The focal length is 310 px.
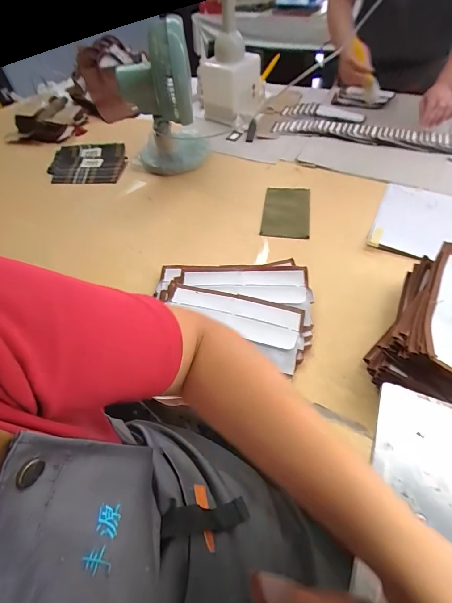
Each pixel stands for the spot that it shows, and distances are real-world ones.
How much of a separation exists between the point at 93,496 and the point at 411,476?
26.5 centimetres

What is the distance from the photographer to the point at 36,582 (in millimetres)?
152

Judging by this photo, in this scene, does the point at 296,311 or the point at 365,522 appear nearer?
the point at 365,522

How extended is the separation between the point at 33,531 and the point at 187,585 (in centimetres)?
23.1

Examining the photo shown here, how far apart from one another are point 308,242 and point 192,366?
1.586 ft

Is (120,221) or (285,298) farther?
(120,221)

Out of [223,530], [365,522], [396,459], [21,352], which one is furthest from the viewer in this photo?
[223,530]

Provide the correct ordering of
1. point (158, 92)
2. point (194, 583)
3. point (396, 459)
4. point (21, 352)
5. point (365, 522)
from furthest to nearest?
point (158, 92) > point (194, 583) > point (396, 459) > point (365, 522) > point (21, 352)

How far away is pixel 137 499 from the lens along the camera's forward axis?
8.22 inches

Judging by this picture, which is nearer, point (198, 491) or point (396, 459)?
point (396, 459)

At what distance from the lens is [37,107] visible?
3.520 ft

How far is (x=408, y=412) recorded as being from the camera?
12.00 inches

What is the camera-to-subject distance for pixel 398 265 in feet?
1.984

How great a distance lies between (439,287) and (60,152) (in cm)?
107.6

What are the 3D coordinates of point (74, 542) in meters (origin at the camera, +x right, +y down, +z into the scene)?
(-0.084, 0.134, 0.170)

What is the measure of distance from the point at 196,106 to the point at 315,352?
1.077m

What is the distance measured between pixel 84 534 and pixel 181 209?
30.35 inches

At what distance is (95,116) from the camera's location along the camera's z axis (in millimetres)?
1137

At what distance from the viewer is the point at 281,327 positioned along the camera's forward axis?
19.68 inches

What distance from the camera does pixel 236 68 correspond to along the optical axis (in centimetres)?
89.5

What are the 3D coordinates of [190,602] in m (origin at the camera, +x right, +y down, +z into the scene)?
(-0.035, 0.297, 0.302)

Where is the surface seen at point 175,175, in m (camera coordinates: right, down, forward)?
(-0.141, -0.352, 0.856)

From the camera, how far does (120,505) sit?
0.194 m
